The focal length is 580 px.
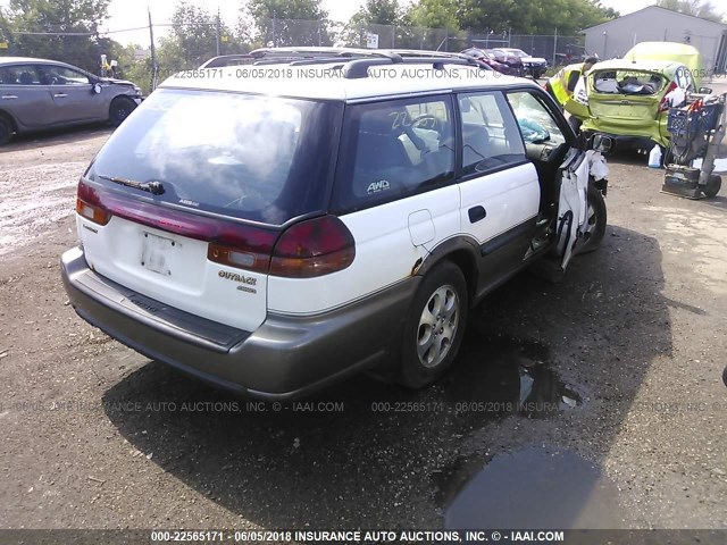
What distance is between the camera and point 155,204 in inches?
109

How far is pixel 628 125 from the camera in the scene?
31.6 feet

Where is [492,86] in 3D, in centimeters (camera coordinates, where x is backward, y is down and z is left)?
(-385, -124, -86)

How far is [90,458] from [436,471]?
1695mm

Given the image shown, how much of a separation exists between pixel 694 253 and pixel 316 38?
2161cm

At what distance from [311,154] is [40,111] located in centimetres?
1090

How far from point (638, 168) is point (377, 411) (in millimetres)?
8261

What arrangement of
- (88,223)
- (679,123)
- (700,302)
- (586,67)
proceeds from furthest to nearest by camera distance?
(586,67) > (679,123) > (700,302) > (88,223)

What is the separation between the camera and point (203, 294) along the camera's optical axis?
267 centimetres

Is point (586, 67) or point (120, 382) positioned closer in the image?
point (120, 382)

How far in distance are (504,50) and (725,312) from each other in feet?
111

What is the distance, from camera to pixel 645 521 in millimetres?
2527

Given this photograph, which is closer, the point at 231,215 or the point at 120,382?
the point at 231,215

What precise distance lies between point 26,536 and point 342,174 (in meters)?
2.03

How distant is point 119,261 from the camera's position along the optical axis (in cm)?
302

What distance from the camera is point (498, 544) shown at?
7.88ft

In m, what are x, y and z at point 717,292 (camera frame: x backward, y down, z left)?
(-4.85, 0.17, -2.97)

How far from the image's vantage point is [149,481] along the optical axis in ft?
8.81

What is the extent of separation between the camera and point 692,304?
4.60 metres

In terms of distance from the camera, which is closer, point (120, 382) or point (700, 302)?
point (120, 382)

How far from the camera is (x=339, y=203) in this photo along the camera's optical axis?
260cm

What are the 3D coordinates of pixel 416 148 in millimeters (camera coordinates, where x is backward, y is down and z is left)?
(-3141, -677, -288)

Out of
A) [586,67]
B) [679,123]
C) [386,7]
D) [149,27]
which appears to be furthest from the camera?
[386,7]
